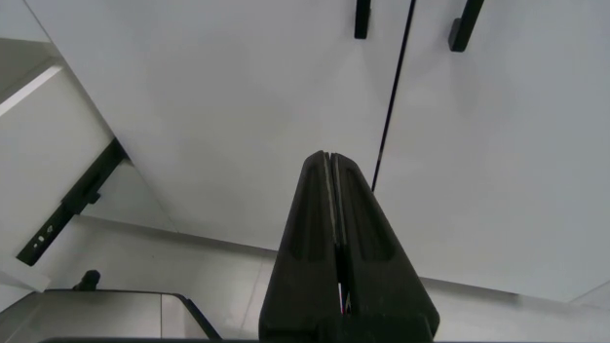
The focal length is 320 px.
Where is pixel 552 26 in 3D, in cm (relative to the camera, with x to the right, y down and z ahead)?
(17.7, -10.3, 22.0)

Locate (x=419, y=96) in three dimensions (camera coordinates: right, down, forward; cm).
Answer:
(10.6, -6.9, 28.7)

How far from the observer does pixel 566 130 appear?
11.15 inches

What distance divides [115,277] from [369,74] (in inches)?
24.76

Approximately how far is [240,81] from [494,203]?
13.04 inches

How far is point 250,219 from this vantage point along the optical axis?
53.4 centimetres

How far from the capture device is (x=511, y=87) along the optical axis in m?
0.262

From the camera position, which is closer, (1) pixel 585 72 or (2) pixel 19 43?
(1) pixel 585 72

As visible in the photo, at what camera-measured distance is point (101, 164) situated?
440 mm

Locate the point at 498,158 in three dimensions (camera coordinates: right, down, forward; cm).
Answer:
(20.3, -1.4, 32.5)

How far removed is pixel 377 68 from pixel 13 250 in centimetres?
43.7

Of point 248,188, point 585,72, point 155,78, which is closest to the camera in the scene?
point 585,72

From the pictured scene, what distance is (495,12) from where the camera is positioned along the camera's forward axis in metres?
0.220

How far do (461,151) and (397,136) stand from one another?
0.069m

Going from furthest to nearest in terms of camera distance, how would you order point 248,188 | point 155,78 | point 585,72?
point 248,188 → point 155,78 → point 585,72

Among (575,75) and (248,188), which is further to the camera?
(248,188)

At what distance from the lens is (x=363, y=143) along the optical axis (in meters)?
0.345

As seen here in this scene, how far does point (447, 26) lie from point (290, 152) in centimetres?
21.0

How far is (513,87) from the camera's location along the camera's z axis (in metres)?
0.262

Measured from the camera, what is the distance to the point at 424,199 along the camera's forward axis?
40.3 cm

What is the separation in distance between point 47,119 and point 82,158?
0.228 ft

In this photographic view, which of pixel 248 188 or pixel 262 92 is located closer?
pixel 262 92

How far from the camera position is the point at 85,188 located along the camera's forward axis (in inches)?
16.50
